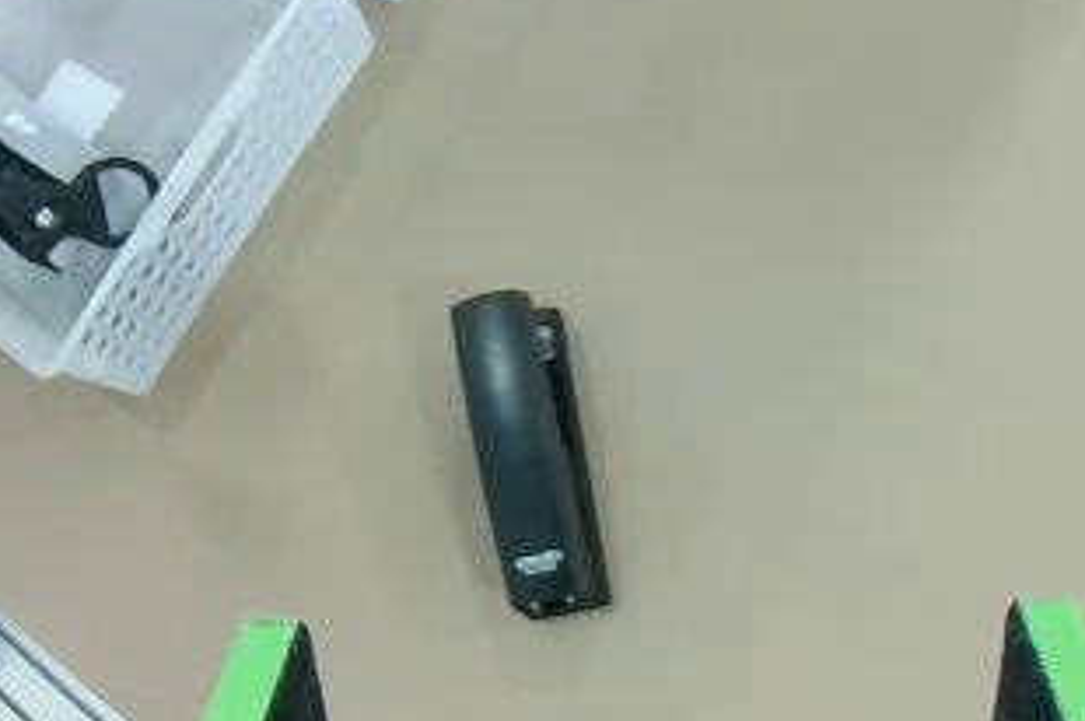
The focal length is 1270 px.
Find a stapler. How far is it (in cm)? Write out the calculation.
Position in the image: (526, 453)
Edge pixels: (502, 293), (558, 614)
Span in the image = sqrt((558 - 502)^2 + (614 - 293)^2) = 326 px
Physical span: about 11.5 cm
Depth = focal length * physical span / span in the image = 1270 * 11.5 / 326 = 44.8 cm
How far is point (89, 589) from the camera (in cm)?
50.3
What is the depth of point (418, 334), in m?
0.512
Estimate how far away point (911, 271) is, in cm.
47.9
